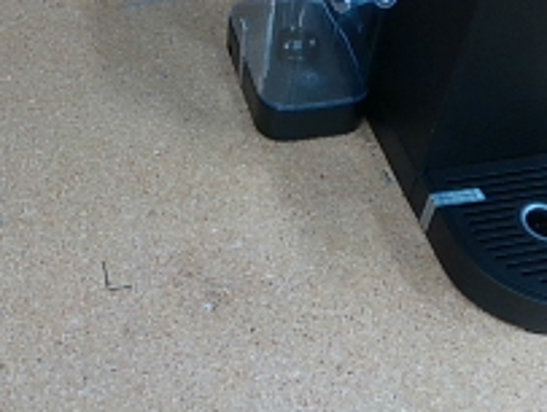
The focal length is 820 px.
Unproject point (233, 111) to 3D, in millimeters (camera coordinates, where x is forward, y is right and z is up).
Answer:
(572, -28, 66)

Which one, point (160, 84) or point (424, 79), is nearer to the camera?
point (424, 79)

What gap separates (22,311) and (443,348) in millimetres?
234

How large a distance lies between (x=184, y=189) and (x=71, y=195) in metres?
0.071

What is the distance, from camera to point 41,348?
1.450 ft

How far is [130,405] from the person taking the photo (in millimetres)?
427

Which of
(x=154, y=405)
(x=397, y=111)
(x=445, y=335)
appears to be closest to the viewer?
(x=154, y=405)

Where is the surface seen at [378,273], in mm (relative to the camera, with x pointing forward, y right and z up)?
(497, 62, -40)

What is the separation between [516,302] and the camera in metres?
0.468

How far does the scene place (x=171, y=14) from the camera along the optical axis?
2.076 feet

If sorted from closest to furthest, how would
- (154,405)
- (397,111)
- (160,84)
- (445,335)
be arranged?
(154,405) < (445,335) < (397,111) < (160,84)

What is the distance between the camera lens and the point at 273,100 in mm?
533

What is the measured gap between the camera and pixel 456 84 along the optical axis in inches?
18.06

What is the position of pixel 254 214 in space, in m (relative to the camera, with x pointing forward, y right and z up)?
(0.515, -0.012, -0.005)

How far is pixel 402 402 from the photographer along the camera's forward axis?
1.461ft

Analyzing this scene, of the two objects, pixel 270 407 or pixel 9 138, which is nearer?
pixel 270 407

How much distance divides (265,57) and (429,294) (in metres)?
0.175

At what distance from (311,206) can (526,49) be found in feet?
0.521

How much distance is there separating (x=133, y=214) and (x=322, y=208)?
0.389 feet

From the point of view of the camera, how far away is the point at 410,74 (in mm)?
498

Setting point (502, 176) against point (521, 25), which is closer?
point (521, 25)

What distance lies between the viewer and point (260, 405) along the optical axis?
0.435 m

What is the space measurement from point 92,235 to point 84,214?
1.7 cm
